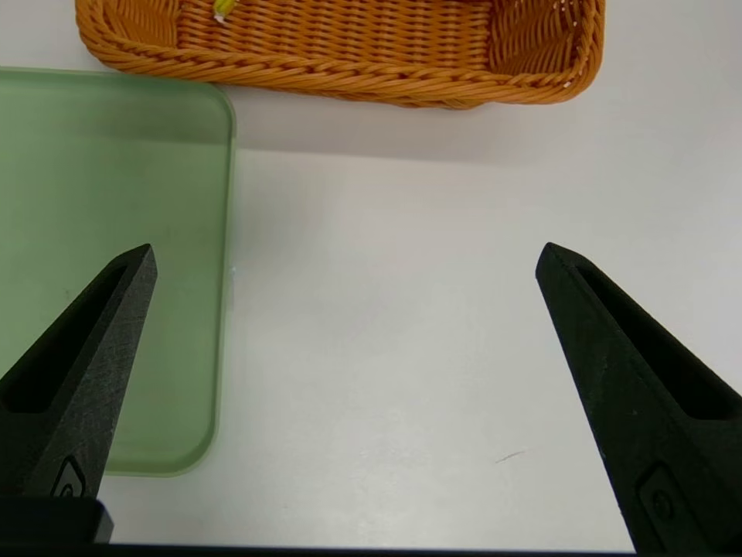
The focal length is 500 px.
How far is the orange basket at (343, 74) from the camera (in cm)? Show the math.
True size: about 29.1 cm
Edges: (92, 54), (603, 54)
Size in the image = 603 - 92 = 511 px
Distance = focal length * true size / size in the image = 500 * 29.1 / 511 = 28.5 cm
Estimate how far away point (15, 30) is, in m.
0.360
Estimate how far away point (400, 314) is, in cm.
35.0
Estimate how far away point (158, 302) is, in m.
0.342
